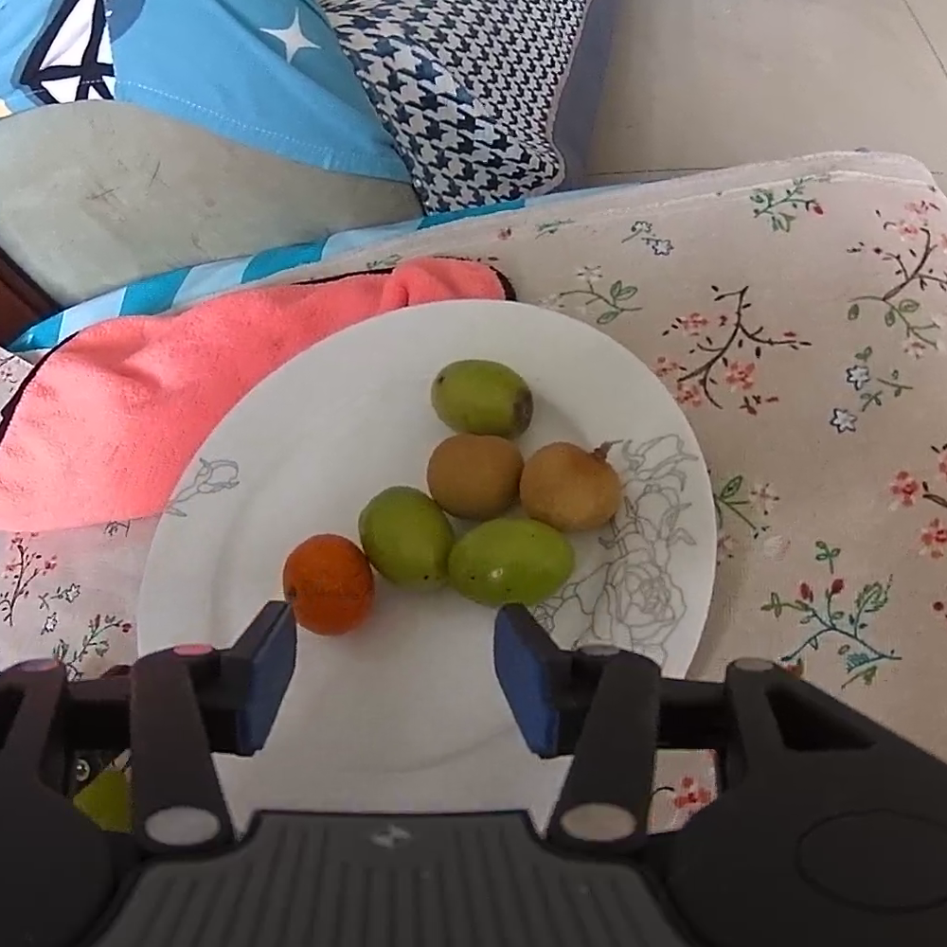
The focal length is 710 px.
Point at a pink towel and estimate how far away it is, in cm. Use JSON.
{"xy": [172, 404], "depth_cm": 30.8}
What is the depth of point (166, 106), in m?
0.32
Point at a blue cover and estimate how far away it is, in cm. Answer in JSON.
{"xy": [153, 44], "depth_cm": 28.6}
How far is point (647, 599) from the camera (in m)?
0.18
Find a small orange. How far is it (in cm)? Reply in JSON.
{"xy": [329, 584], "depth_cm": 21.0}
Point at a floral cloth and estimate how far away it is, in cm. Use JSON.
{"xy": [826, 423], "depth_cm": 19.7}
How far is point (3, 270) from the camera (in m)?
0.48
